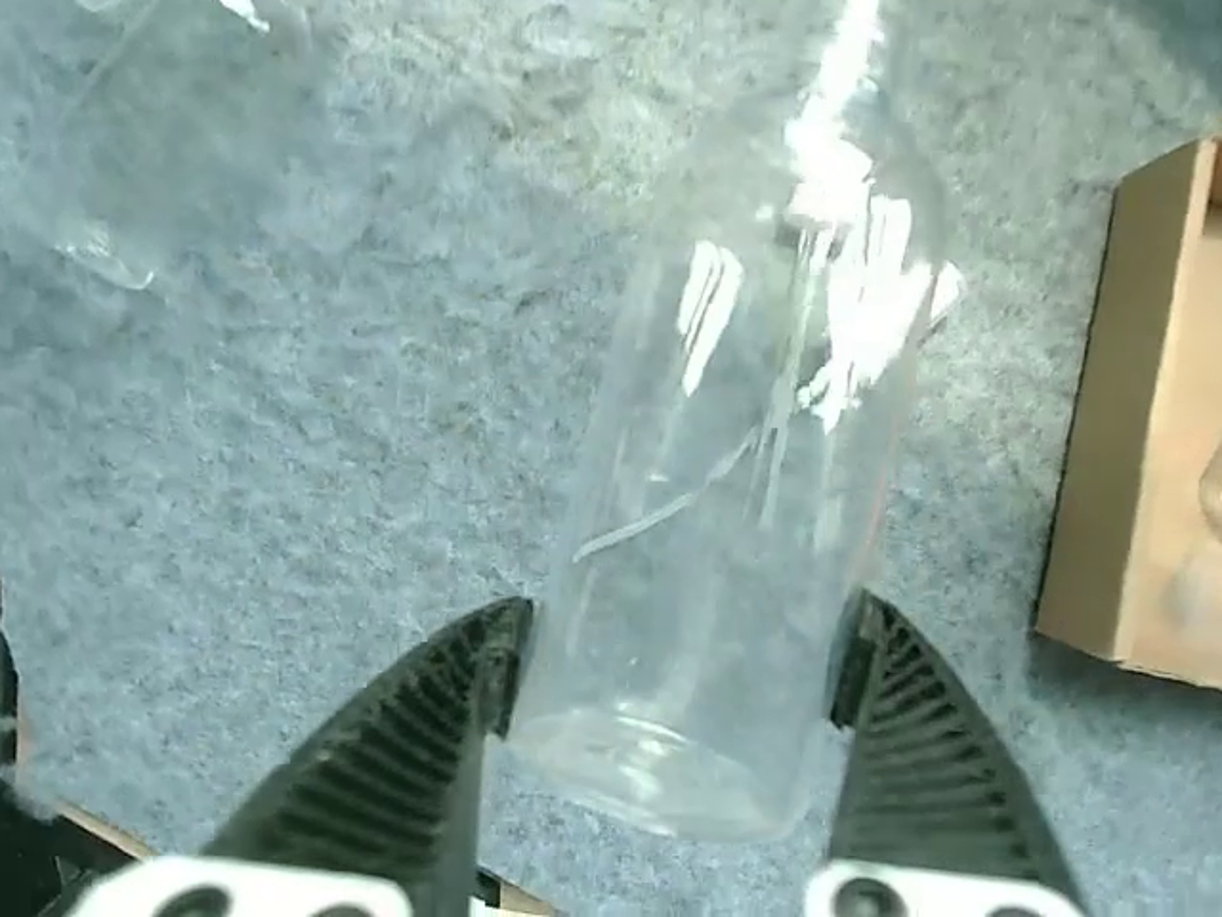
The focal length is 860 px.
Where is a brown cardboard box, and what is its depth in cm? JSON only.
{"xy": [1135, 553], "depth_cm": 23.9}
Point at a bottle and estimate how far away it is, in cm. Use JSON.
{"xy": [159, 163], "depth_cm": 26.3}
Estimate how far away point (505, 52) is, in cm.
26.9
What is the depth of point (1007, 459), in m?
0.278
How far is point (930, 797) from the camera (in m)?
0.089
